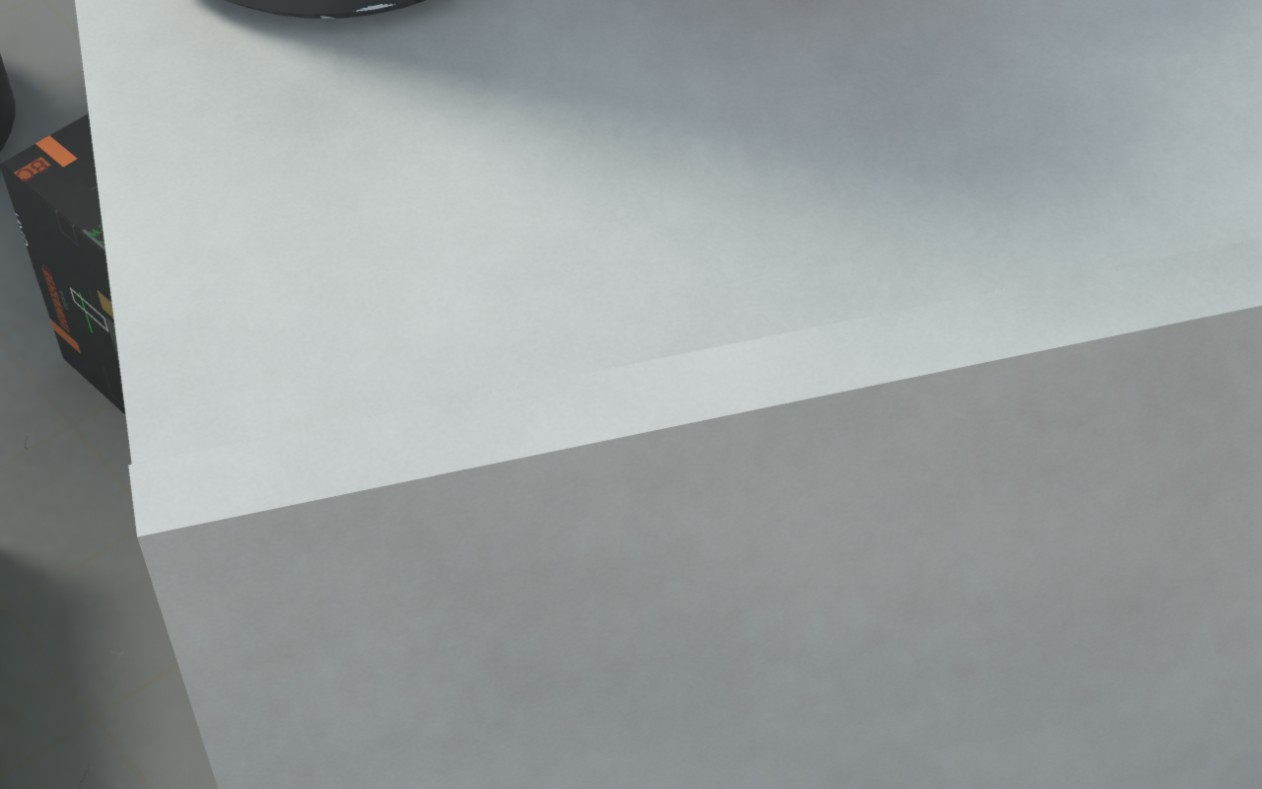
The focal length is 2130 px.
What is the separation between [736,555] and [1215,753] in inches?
6.39

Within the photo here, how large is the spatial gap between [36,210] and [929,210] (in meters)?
0.386

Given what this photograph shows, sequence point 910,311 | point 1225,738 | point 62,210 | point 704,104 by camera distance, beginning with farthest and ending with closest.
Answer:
1. point 62,210
2. point 1225,738
3. point 704,104
4. point 910,311

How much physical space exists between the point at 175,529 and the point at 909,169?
0.150 m

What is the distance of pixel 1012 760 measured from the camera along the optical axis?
468mm

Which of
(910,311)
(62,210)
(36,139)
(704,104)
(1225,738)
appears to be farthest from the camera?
(36,139)

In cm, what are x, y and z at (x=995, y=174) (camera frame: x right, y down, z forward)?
(6.7, -4.1, 39.5)

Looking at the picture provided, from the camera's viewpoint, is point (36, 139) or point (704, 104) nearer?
point (704, 104)

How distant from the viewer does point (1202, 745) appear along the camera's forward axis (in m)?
0.485

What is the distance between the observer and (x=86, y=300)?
2.295 ft

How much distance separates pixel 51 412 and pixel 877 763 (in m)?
0.390

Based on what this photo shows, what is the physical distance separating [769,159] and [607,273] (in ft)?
0.138

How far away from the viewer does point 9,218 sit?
807 millimetres

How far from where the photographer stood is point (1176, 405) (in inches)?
15.20

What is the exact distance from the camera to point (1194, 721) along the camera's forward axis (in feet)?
1.560

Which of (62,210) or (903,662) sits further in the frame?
(62,210)

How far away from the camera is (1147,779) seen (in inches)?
19.30

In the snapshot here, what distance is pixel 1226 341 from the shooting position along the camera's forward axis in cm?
37.6

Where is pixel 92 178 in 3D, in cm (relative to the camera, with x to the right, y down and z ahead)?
(-17.2, -6.9, 68.2)

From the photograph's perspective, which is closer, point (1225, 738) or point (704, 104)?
point (704, 104)

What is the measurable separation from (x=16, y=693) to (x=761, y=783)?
1.010ft

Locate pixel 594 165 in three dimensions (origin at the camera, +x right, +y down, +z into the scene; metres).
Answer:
(-0.007, -0.043, 0.399)

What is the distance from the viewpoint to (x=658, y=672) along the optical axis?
1.339 feet
